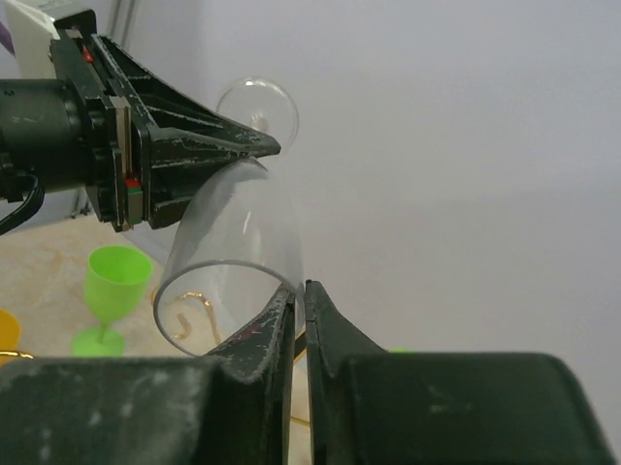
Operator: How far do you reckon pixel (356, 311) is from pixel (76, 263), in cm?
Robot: 53.2 centimetres
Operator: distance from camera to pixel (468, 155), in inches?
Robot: 22.2 inches
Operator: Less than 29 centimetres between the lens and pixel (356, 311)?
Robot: No
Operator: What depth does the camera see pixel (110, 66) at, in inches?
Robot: 7.9 inches
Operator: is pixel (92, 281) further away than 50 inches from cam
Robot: No
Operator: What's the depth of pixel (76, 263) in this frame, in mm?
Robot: 706 millimetres
